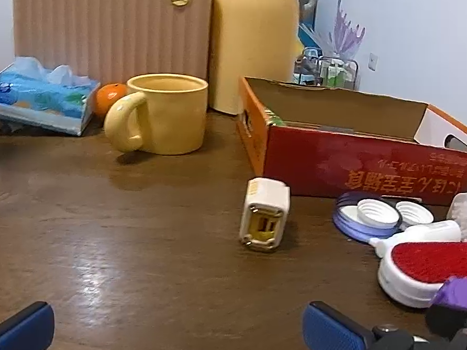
[request] If a report wrongly lists one of the cream charger plug or the yellow mug as the larger, which one does it list?
A) the yellow mug B) the cream charger plug
[reply] B
[request] If the tissue pack started tipping sideways toward the yellow mug, which side of the tissue pack, right or left as the camera sees it, would need a brace?
A) right B) left
[reply] A
[request] Suppose a light puff of air blows the yellow mug slightly toward the camera's left. Do the yellow mug and the yellow jug end up closer together or further apart?
A) further apart B) closer together
[reply] A
[request] Would a gripper moving from the tissue pack to the yellow jug need to go rightward in the frame?
A) yes B) no
[reply] A
[request] Standing equally far from each, which of the tissue pack or the cream charger plug would call for the longer focal length to fill the shot?
A) the cream charger plug B) the tissue pack
[reply] A
[request] Compared with panning left, does panning the camera right carry less or more chance of the pink ribbed case at (111, 17) blocking the middle of the view?
A) more B) less
[reply] B
